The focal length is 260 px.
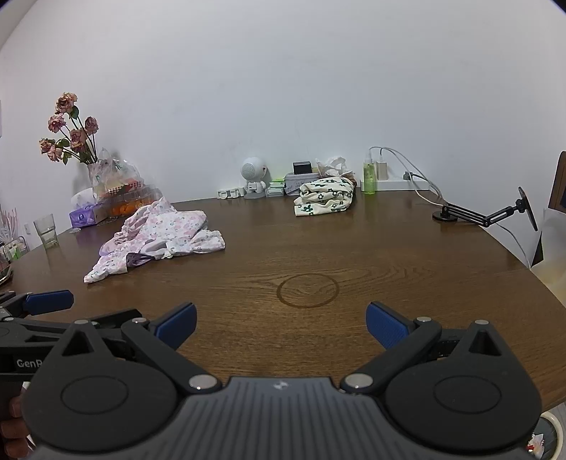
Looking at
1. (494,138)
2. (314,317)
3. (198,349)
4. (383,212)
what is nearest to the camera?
(198,349)

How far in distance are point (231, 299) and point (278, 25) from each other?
0.851 meters

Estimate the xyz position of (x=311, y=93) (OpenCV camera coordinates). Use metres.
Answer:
(0.090, -0.433, 0.765)

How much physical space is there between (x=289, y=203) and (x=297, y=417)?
0.698m

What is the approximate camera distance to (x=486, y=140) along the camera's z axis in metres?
0.669

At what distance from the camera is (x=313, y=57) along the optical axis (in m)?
0.718

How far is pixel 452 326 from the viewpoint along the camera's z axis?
0.736 feet

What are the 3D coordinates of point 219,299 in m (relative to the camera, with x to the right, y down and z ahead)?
(-0.081, 0.089, 0.328)

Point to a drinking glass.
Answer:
(47, 230)

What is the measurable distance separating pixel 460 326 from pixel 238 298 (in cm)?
26.6

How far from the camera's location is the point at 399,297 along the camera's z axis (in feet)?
0.940

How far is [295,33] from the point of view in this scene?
2.282 feet

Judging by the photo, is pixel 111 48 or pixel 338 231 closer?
pixel 338 231

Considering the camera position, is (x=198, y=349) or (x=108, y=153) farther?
(x=108, y=153)

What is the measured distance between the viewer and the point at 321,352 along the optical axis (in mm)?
228

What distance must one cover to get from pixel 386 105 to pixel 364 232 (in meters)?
0.491

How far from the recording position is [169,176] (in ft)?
3.165

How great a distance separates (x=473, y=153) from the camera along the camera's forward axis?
69.8 cm
